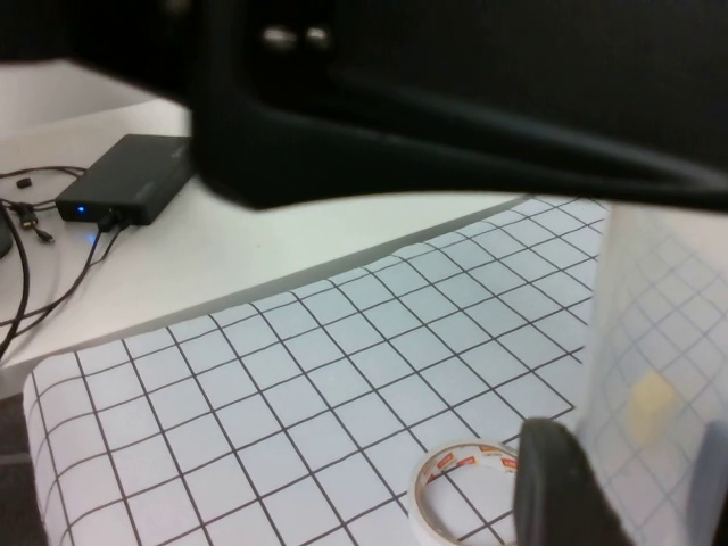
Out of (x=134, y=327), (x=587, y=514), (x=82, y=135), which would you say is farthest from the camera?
(x=82, y=135)

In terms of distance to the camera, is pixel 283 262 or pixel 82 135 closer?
pixel 283 262

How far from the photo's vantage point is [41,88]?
1.127 metres

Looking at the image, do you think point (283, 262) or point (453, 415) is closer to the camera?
point (453, 415)

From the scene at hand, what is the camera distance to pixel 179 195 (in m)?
0.882

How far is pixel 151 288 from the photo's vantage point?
718 millimetres

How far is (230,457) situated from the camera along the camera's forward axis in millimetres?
504

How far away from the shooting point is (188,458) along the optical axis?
50.5cm

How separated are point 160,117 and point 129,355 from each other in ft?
2.018

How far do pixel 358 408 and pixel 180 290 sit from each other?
0.264 meters

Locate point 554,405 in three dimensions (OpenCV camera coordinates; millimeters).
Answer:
(157, 98, 543)

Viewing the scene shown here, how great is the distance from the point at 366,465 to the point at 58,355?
310mm

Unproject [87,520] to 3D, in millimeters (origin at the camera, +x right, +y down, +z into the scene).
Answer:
(-181, 162, 469)

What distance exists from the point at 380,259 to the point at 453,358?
0.169m

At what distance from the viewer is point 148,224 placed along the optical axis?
0.830 m

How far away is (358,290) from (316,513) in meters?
0.272

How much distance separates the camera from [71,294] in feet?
2.337

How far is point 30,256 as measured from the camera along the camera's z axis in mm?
772

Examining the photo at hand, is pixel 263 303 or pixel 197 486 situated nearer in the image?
pixel 197 486

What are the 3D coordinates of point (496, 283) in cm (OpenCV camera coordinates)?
(14.1, 0.3, 68.5)

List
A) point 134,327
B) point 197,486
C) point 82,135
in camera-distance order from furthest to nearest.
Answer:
point 82,135 → point 134,327 → point 197,486

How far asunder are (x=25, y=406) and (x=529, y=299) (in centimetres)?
46.1

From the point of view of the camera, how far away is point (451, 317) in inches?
25.38
